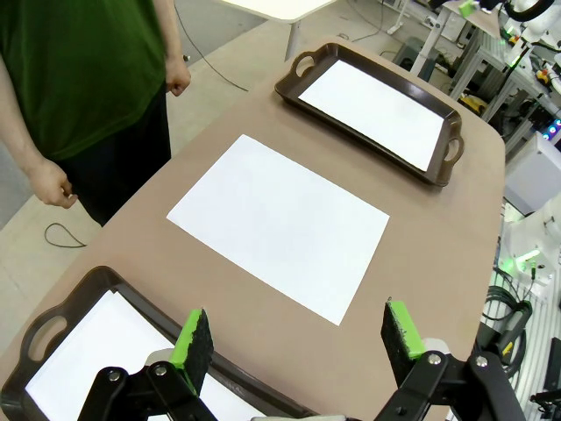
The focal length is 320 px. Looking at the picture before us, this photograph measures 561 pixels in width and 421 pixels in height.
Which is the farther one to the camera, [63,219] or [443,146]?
[63,219]

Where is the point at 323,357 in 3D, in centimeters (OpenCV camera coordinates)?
(6.0, 19.2, 39.3)

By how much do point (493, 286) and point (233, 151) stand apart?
68.6 centimetres

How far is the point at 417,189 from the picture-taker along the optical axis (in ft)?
1.847

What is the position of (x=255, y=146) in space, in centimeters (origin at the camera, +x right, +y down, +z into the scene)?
(-4.1, -11.9, 54.7)

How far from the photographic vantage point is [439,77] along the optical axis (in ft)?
7.713

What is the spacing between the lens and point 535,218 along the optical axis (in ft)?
2.067

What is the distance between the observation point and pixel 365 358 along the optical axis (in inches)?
15.76

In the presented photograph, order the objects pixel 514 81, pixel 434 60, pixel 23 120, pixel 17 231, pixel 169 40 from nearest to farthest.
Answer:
pixel 23 120 → pixel 169 40 → pixel 17 231 → pixel 514 81 → pixel 434 60

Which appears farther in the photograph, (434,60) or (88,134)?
(434,60)

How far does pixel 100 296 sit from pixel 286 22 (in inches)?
34.57

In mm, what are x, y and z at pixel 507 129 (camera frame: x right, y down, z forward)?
(1836, -682, 2023)

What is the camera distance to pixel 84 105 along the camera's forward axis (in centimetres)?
46.2

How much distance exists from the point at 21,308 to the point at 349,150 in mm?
1539

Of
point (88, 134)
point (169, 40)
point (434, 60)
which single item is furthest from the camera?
point (434, 60)

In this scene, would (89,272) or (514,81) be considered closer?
(89,272)

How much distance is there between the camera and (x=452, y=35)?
2.798 metres

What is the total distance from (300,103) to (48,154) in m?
0.497

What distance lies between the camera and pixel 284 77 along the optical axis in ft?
2.006

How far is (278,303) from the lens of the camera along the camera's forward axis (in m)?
0.421

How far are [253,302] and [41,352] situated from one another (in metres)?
0.315

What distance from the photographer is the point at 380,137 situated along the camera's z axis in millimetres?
606

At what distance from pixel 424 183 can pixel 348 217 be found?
198 millimetres
